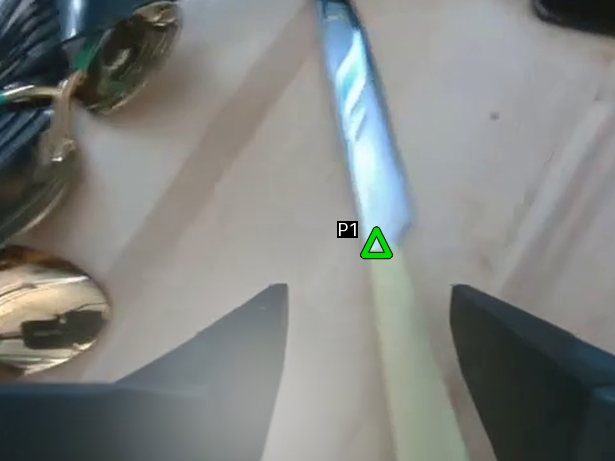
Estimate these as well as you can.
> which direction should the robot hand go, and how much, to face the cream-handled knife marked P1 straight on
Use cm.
0.7 cm right / 0.8 cm up
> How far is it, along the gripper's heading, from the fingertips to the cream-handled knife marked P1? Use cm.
About 2.5 cm
